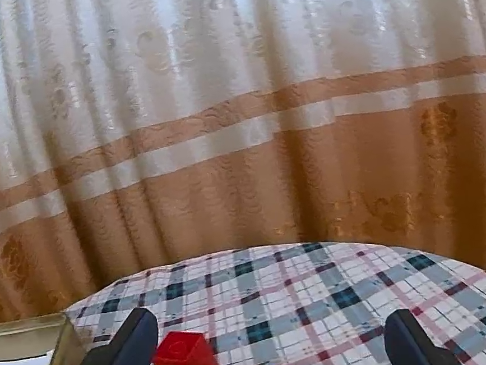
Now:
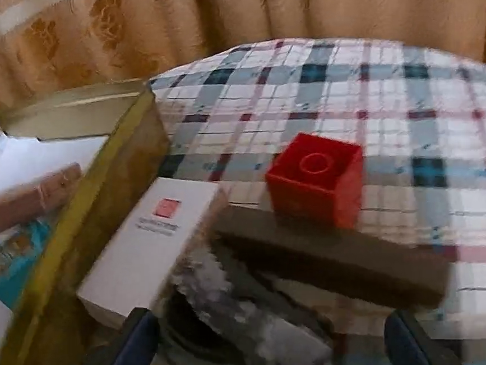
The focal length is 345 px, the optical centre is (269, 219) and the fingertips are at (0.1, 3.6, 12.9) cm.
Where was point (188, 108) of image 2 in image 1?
[94, 331]
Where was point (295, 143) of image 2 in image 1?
[166, 338]
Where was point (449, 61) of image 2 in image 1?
[267, 251]
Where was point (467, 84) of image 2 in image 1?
[280, 263]
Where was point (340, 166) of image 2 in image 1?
[193, 345]
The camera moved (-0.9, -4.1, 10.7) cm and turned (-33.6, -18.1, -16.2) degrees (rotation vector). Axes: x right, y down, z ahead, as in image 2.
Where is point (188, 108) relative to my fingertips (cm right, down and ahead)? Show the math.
In image 1: (94, 331)
Lens distortion: too large to triangulate
Depth ~ 26.3 cm
Right of the camera ~ -6.5 cm
Down from the camera ~ -9.0 cm
Offset = (right, down, depth) - fingertips = (-6.5, -9.0, 26.3) - (0.1, 3.6, 12.9) = (-6.6, -12.6, 13.4) cm
Would closing now pinch that exact spot? no
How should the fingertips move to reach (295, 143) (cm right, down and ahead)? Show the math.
In image 1: (166, 338)
Lens distortion: too large to triangulate
Depth ~ 14.6 cm
Right of the camera = (x - centre x) * depth / focal length = (295 - 269) * 14.6 / 345 = 1.1 cm
Down from the camera = (y - centre y) * depth / focal length = (143 - 219) * 14.6 / 345 = -3.2 cm
Offset = (right, down, depth) - fingertips = (1.1, -3.2, 14.6) - (0.1, 3.6, 12.9) = (1.0, -6.8, 1.7) cm
Would closing now pinch that exact spot? no
